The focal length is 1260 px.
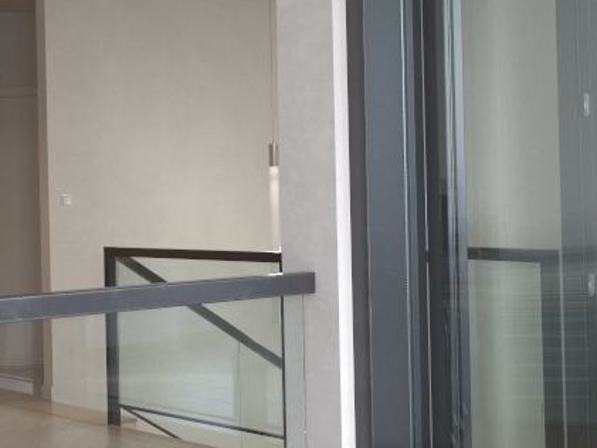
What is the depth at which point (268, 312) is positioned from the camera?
9.61ft

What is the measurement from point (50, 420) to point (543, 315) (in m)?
1.05

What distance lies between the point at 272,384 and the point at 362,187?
50 centimetres

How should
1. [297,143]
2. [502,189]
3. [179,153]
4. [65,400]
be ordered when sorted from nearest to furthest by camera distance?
[65,400]
[502,189]
[297,143]
[179,153]

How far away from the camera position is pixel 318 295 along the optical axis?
2989 millimetres

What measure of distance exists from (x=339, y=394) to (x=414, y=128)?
650 mm

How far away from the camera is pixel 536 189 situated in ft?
8.87

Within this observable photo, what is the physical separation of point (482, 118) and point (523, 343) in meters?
0.51

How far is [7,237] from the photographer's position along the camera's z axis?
9.64 meters

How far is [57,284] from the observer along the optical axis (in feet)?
26.4

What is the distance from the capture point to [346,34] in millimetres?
2946

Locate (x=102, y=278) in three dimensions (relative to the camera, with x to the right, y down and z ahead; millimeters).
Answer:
(-1274, 354, 8262)

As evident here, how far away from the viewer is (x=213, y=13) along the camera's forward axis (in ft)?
29.0

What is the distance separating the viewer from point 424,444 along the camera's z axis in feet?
9.76

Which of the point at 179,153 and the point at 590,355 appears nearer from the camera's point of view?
the point at 590,355

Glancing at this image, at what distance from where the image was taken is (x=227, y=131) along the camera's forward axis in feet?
29.3

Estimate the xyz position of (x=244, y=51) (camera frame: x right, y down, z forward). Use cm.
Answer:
(-39, -124, 903)

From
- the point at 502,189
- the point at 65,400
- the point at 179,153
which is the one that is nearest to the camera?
the point at 65,400

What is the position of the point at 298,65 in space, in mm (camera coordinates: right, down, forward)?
(0, -380, 3013)

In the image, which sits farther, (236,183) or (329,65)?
(236,183)

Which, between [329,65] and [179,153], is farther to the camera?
[179,153]

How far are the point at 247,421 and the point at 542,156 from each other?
898 mm

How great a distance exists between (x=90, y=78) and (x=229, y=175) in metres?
1.29
